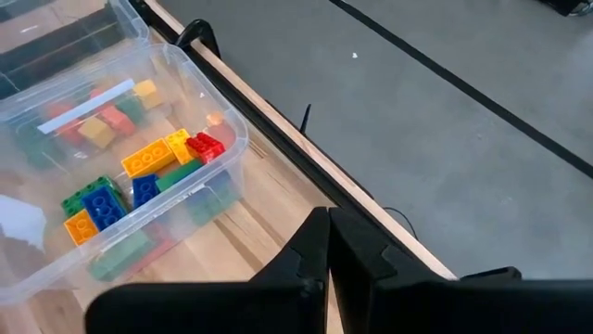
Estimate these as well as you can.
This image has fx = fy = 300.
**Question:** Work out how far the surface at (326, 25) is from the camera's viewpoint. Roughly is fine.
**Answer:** 1.86 metres.

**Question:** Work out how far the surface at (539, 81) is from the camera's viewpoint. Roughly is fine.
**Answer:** 1.73 metres.

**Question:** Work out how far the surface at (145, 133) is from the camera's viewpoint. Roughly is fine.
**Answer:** 0.47 metres.

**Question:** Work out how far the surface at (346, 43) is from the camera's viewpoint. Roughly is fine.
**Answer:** 1.80 metres.

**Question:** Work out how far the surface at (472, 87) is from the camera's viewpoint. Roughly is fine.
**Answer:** 1.68 metres.

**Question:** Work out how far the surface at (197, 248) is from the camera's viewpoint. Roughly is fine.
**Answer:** 0.39 metres.

